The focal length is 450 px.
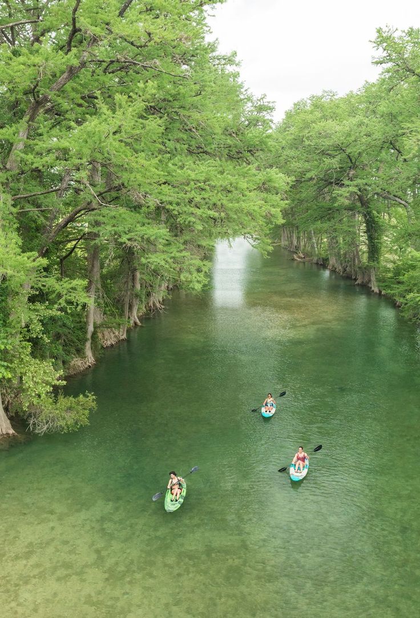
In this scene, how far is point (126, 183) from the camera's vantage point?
16.7m

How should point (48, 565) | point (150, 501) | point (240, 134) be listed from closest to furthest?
point (48, 565), point (150, 501), point (240, 134)

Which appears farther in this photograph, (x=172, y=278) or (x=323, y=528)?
(x=172, y=278)

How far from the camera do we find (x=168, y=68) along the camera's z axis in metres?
18.6

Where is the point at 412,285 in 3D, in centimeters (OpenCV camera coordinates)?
(1361, -157, 3038)

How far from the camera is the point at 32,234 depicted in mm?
19250

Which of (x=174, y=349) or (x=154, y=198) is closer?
(x=154, y=198)

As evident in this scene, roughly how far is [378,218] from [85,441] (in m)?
35.3

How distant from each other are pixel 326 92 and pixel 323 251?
29229 mm

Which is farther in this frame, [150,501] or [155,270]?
[155,270]

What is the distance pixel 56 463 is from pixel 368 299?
33.4m

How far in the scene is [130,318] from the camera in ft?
109

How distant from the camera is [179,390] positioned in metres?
22.3

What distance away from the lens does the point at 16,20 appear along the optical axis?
18.5 meters

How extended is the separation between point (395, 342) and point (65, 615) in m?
25.2

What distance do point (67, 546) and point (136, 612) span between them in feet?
9.50

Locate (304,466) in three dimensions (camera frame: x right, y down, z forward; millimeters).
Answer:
(3175, 5294, 15180)

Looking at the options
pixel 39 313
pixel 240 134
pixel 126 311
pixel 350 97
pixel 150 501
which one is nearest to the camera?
pixel 150 501

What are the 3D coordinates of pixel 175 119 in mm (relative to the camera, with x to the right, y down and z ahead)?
(-1636, -8980, 21406)

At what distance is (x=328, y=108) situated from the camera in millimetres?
58094

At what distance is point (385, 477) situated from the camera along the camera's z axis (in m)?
15.3

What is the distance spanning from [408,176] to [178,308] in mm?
20493

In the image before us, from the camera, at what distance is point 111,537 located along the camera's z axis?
489 inches
